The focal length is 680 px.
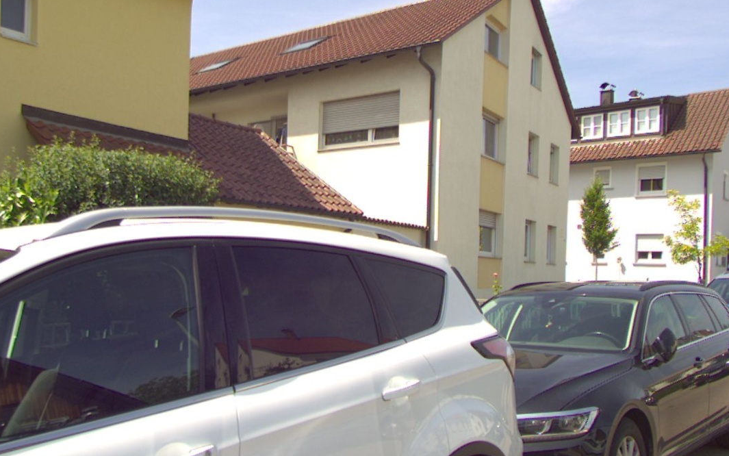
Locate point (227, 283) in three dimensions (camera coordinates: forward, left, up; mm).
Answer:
(1977, 408, -158)

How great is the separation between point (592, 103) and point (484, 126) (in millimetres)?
16079

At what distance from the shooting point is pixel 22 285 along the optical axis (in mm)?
1490

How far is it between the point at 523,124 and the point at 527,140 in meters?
0.58

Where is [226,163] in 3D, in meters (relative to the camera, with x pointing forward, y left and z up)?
(12.43, 2.57, 1.15)

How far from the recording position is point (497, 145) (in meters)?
21.0

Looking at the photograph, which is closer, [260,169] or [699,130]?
[260,169]

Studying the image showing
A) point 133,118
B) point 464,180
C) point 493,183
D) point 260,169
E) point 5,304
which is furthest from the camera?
point 493,183

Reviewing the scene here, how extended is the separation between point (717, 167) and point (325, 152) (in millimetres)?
19336

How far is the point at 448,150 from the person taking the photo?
1735 cm

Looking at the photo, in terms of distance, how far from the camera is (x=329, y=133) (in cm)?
1922

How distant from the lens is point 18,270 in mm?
1570

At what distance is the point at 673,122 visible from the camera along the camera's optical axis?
1292 inches

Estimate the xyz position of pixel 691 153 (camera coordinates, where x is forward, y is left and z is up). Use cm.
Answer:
(3111, -1334, 289)

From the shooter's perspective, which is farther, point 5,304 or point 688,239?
point 688,239

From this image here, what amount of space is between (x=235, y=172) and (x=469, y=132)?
26.3 ft

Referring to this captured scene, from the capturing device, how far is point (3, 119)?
30.4 ft

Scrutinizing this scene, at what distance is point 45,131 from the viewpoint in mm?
9368

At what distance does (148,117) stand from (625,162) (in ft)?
85.2

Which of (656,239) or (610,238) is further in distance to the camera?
(656,239)

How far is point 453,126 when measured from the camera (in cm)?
1757

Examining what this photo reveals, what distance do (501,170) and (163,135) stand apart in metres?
11.6

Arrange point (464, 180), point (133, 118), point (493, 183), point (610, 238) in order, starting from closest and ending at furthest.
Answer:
point (133, 118) < point (464, 180) < point (493, 183) < point (610, 238)
